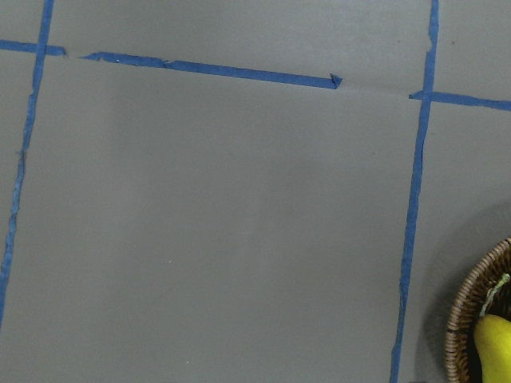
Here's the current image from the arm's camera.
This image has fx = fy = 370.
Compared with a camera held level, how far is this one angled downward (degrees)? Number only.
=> 88
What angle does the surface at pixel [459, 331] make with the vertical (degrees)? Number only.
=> 47
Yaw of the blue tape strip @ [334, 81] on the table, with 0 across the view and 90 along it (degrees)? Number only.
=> 6
